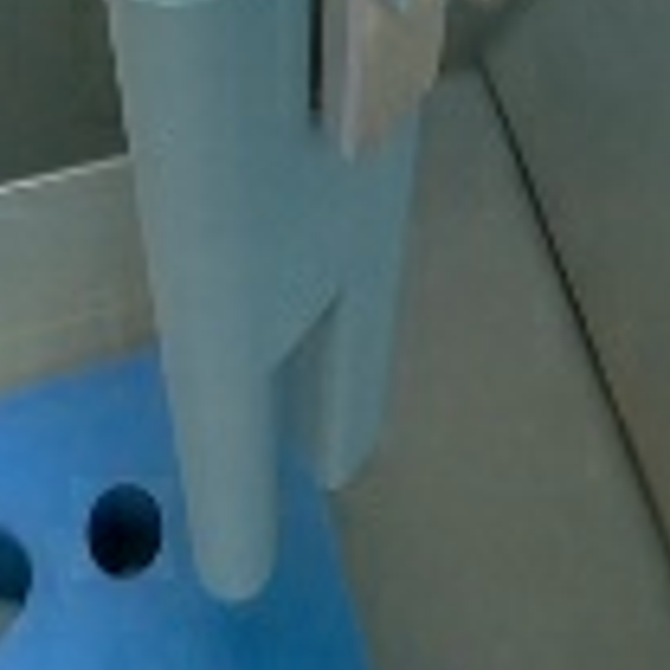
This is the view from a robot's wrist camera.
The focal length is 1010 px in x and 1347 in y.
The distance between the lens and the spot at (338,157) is 15.9 centimeters.
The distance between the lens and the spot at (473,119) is 43.9 centimeters.
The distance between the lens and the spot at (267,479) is 20.0 centimeters.
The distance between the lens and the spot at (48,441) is 30.6 centimeters.
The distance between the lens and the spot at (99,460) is 30.6 centimeters.
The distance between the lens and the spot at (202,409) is 17.7 centimeters.
